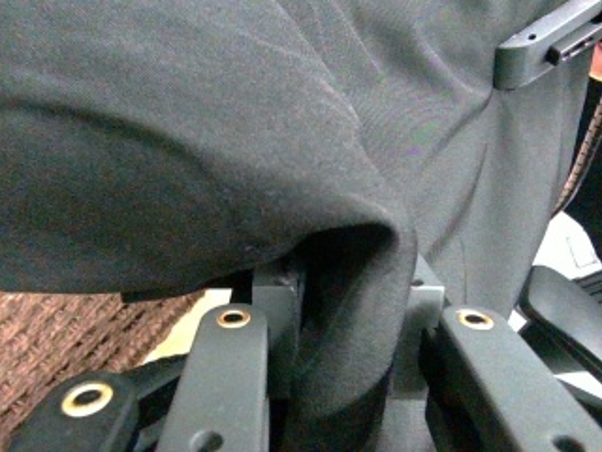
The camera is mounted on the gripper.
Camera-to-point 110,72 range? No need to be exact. 7 cm
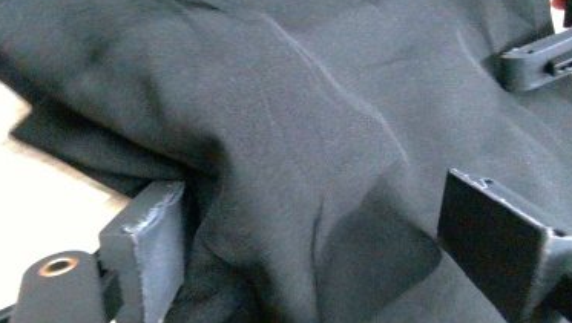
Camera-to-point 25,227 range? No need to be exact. 9 cm
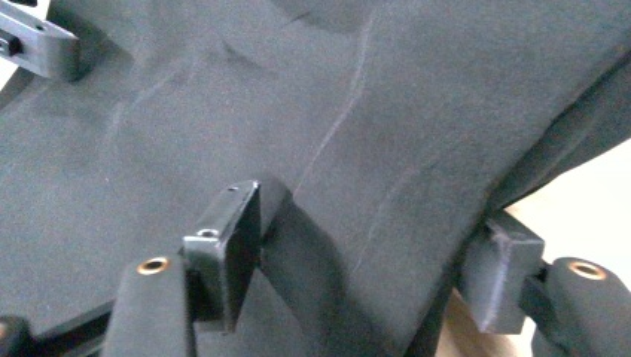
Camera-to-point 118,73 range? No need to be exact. 16 cm
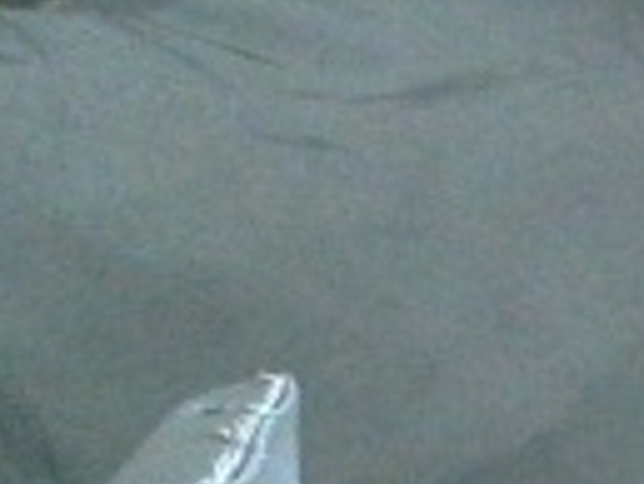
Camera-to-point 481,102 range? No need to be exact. 29 cm
